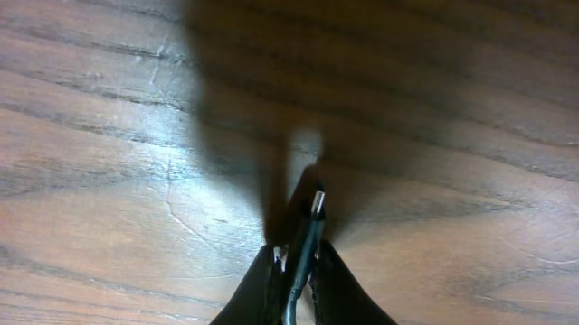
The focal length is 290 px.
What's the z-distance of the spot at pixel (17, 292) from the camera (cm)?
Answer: 11.5 centimetres.
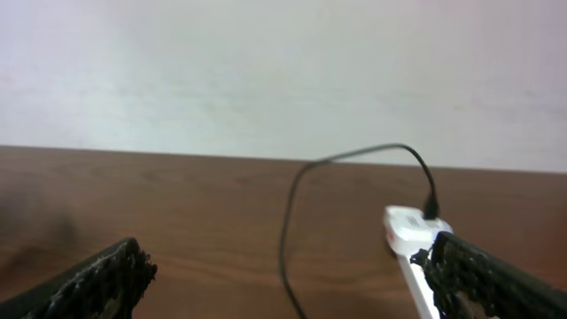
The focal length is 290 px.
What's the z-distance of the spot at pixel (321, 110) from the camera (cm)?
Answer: 59.1 centimetres.
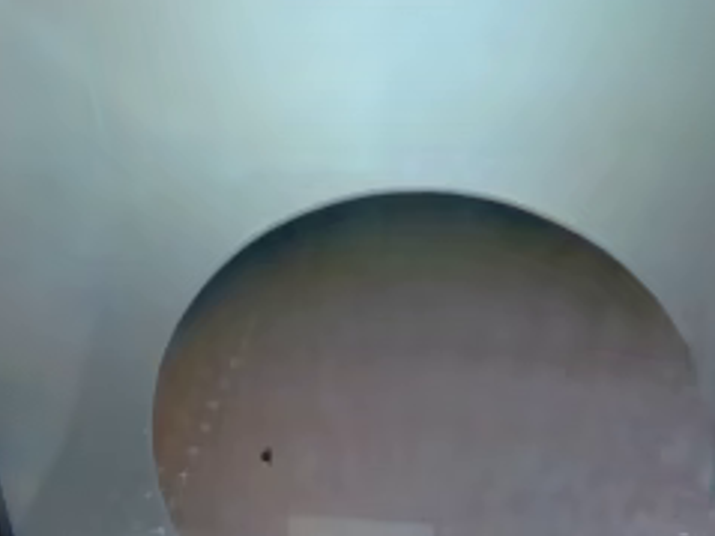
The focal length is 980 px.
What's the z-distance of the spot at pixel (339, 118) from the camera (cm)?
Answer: 7.0 centimetres.
